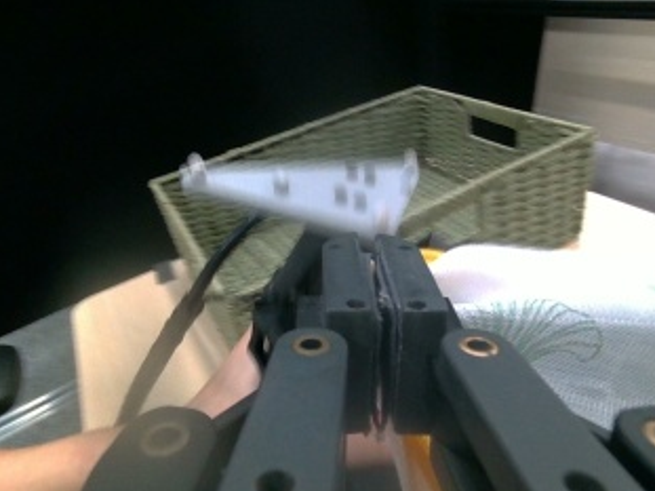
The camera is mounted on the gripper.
the point at (283,317) depth beyond the point at (342,352) ... 11.4 cm
the point at (91,321) depth beyond the point at (382,331) ... 42.5 cm
the point at (613,209) depth beyond the point at (222,390) ... 30.5 cm
the point at (247,361) depth ... 20.8 cm
